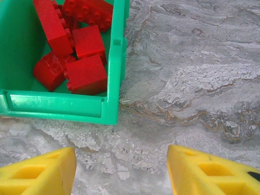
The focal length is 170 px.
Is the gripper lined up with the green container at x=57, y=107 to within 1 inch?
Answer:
no
